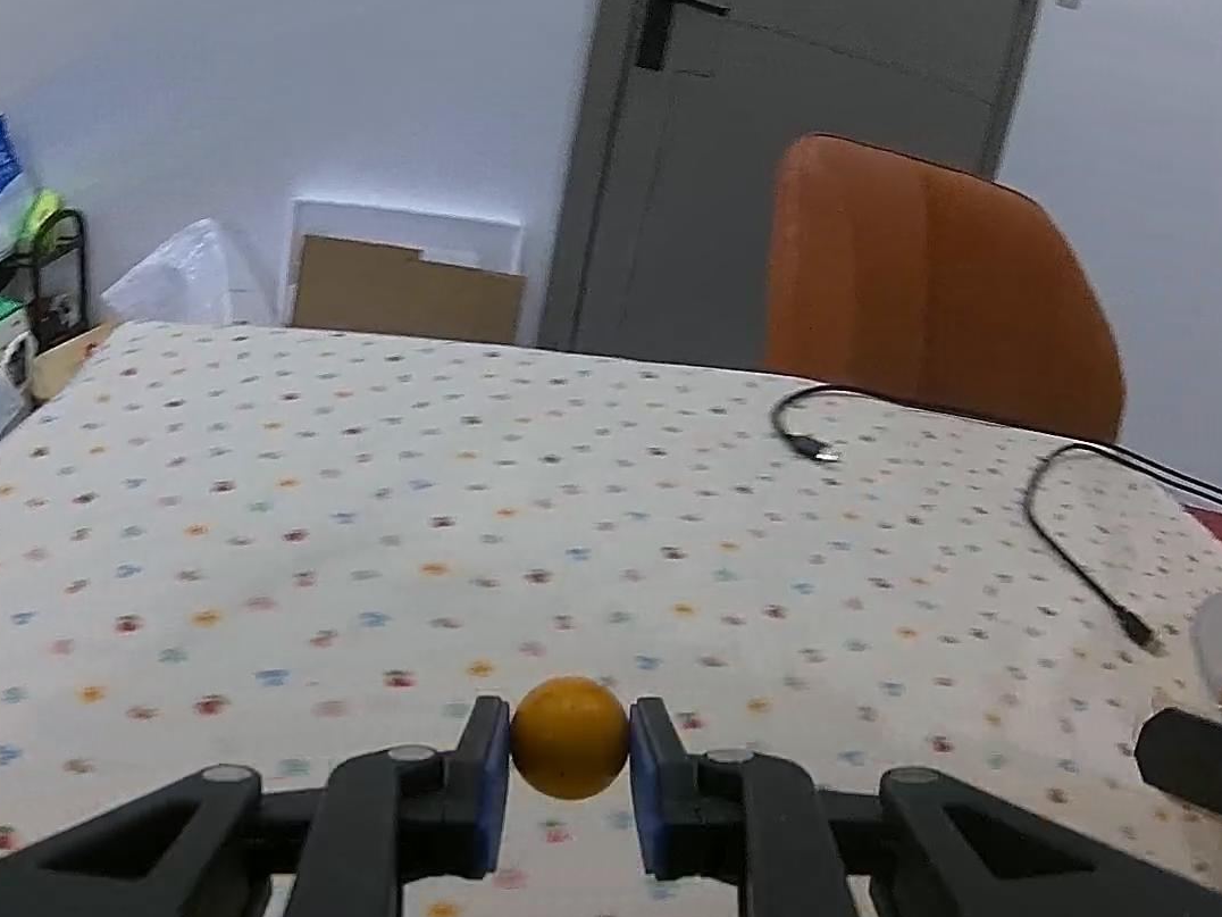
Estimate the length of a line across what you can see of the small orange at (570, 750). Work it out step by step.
True size ~ 2.1 cm
Opposite edges: (570, 676), (570, 799)
Size in the image = 799 - 676 = 123 px
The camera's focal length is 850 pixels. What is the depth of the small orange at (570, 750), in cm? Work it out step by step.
Distance = focal length * true size / size in the image = 850 * 2.1 / 123 = 14.5 cm
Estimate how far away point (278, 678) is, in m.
0.236
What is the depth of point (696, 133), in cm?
150.9
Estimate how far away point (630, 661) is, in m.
0.273
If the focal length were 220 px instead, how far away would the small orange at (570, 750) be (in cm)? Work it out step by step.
Distance = focal length * true size / size in the image = 220 * 2.1 / 123 = 3.8 cm
